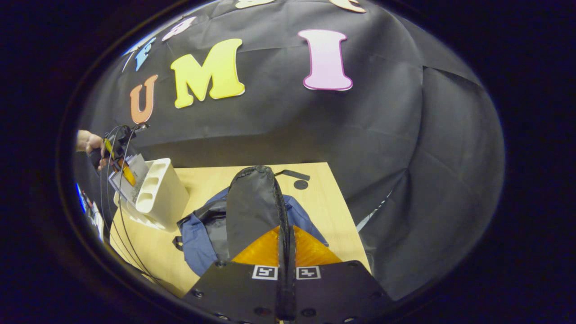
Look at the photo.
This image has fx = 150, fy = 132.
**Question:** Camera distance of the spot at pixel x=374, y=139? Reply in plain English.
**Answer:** Along the camera's viewing axis, the spot at pixel x=374, y=139 is 57 centimeters out.

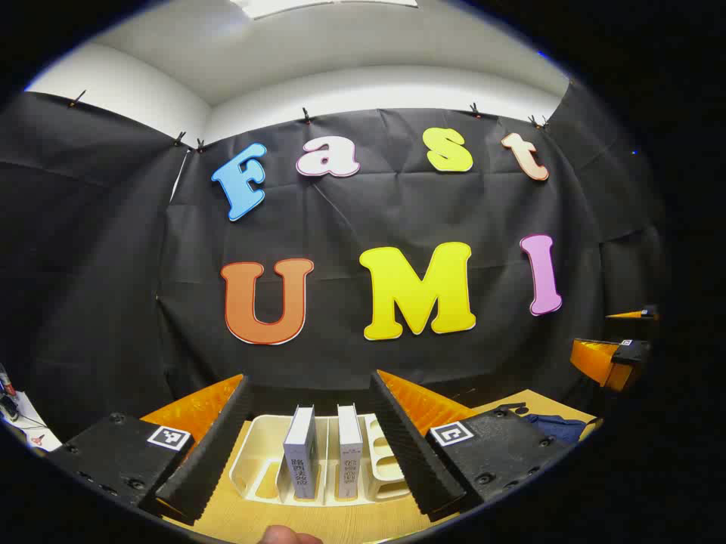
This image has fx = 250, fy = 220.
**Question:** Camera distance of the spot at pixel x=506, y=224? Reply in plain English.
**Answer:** Along the camera's viewing axis, the spot at pixel x=506, y=224 is 72 centimeters out.

